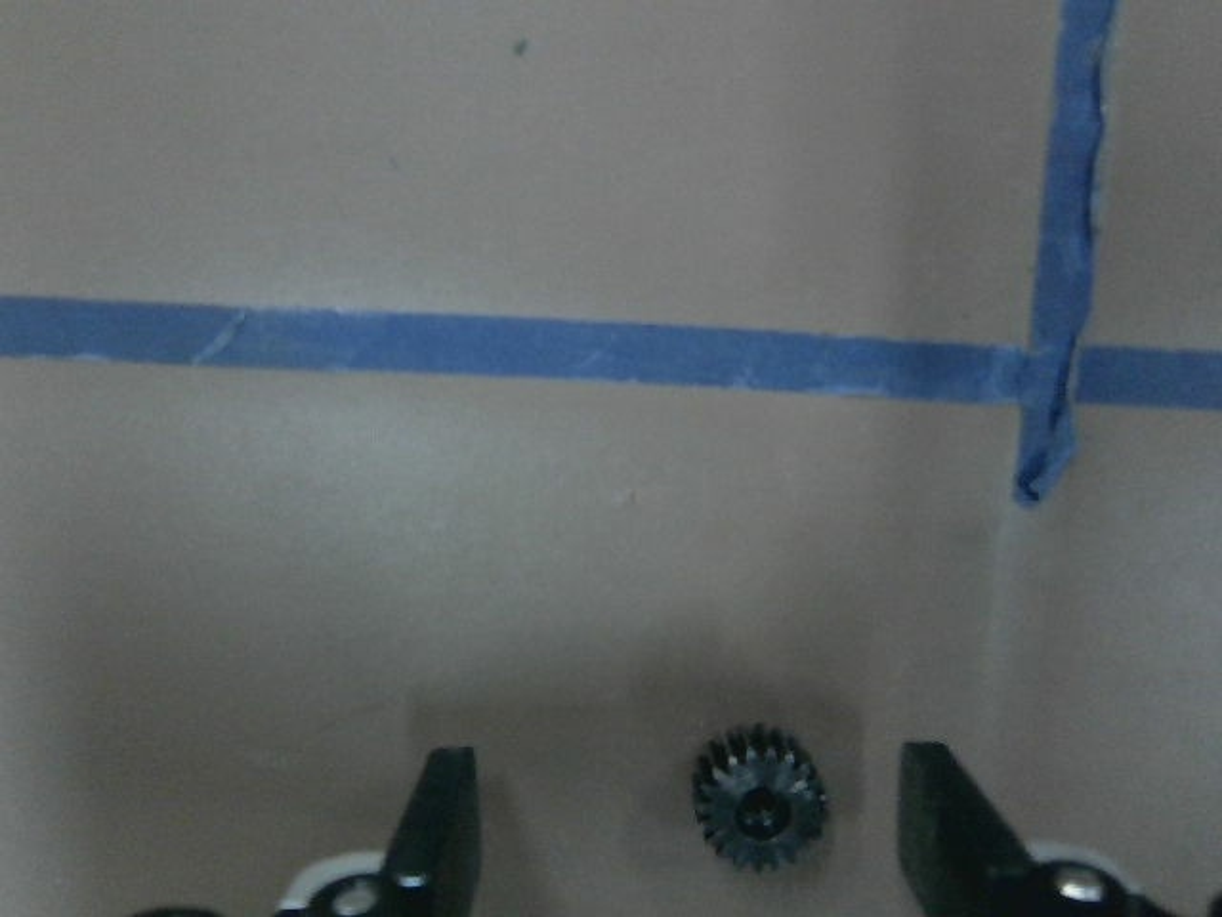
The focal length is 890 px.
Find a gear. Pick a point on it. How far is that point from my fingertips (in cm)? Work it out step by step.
Where the fingertips would meet: pixel (684, 779), depth ≈ 16.0 cm
Gear: pixel (757, 788), depth ≈ 15.0 cm
Forward = object depth - fingertip depth = 15.0 - 16.0 = -1.0 cm
Right of the fingertips ≈ 1.1 cm
Down from the fingertips ≈ -0.2 cm
Total distance = √(forward² + right² + down²) = √((-1.0)² + 1.1² + (-0.2)²) = 1.5 cm
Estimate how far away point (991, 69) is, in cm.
14.5
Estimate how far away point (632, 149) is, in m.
0.146
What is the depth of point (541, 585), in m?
0.153
